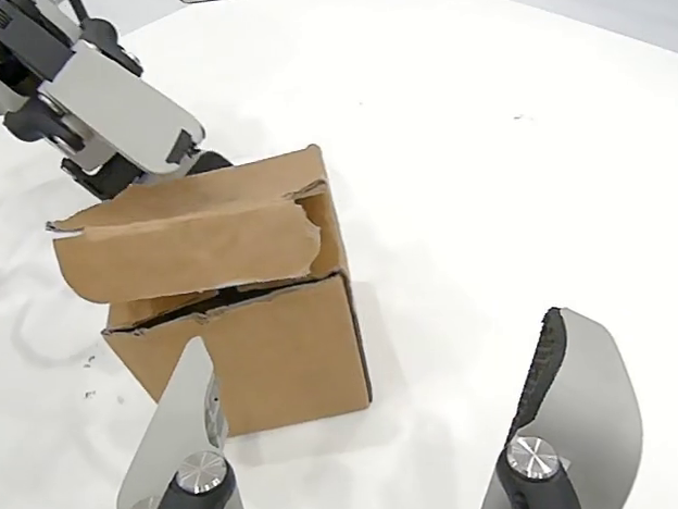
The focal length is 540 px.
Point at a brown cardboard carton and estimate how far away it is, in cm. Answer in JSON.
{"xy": [236, 258], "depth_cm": 15.3}
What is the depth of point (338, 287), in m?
0.178
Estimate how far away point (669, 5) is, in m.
1.675
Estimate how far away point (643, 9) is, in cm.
167.7
